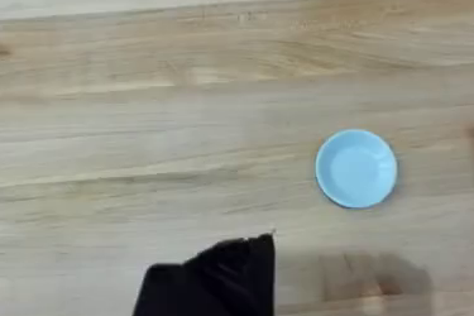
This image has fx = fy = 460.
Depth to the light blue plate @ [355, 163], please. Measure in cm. Approximately 45.9 cm.
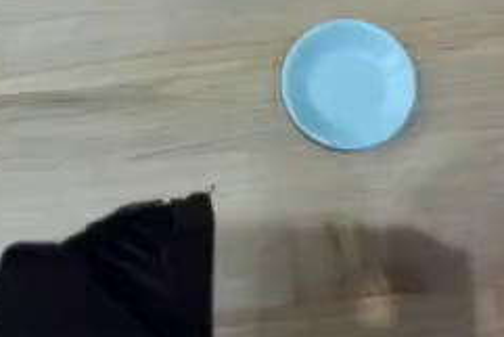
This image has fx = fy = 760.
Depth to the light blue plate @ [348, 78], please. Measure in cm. Approximately 45.9 cm.
